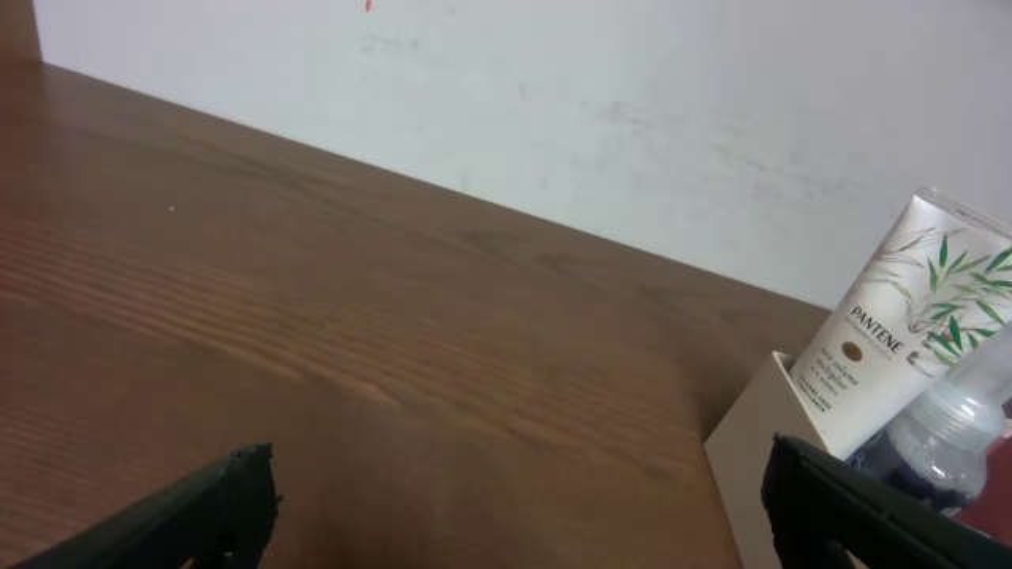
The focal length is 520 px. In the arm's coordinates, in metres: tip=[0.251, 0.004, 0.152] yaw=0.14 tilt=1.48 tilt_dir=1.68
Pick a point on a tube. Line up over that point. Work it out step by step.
Tube: pixel (897, 323)
Spot straight below the gripper: below the image
Gap right in the image ≈ 0.206 m
Gap up in the image ≈ 0.144 m
Image right, in the arm's axes = (cos(yaw), sin(yaw)) = (cos(0.14), sin(0.14)) = (0.990, 0.140)
Image up, in the arm's axes = (-sin(yaw), cos(yaw)) = (-0.140, 0.990)
Move = gap right × image right + gap up × image up = 0.206 × (0.990, 0.140) + 0.144 × (-0.140, 0.990) = (0.184, 0.171) m
Goal = tip + move = (0.251, 0.004) + (0.184, 0.171) = (0.435, 0.175) m
Distance to move = √(0.184² + 0.171²) = 0.251 m
Lined up to begin with (within 0.02 m)? 0.251 ≥ 0.02, so no
